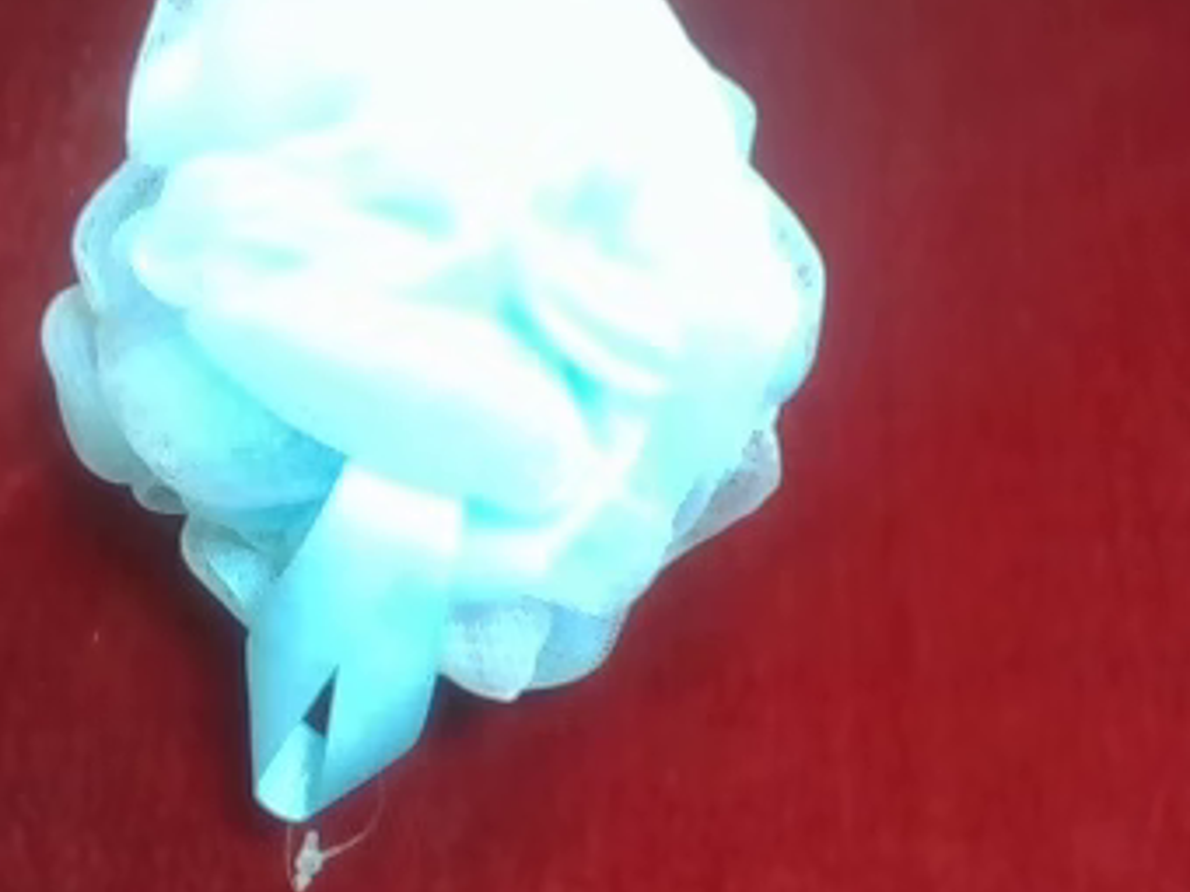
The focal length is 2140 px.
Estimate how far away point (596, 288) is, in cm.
34.4
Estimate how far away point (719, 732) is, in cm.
40.4
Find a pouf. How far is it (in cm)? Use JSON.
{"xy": [442, 288], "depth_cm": 33.7}
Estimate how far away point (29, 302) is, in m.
0.47
